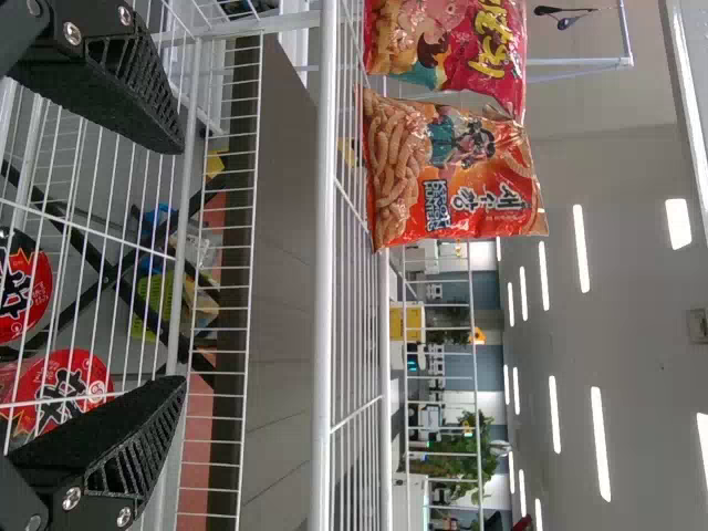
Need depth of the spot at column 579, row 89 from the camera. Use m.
1.54 metres
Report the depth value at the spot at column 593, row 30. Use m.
1.58 metres
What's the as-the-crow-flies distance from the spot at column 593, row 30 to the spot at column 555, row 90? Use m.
0.28 metres
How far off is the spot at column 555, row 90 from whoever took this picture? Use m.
1.56 metres
